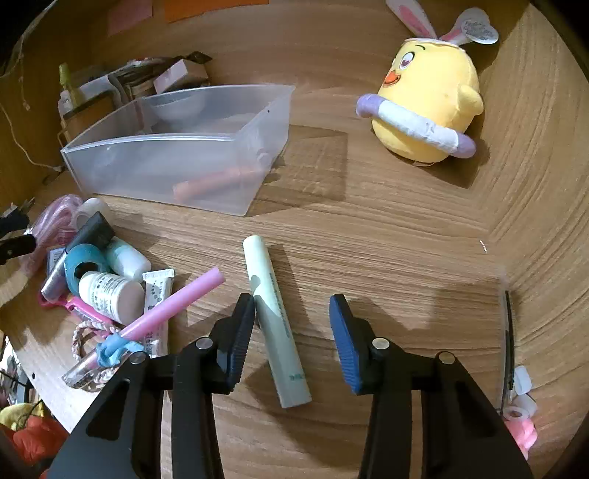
Does a 40 mm opening suffice to grasp the white stick at (289, 380) across its width? Reply YES or NO.
YES
Hey, which is nearer the camera, the white stick at (289, 380) or the yellow bunny-eared plush? Reply in plain English.
The white stick, by the look of it.
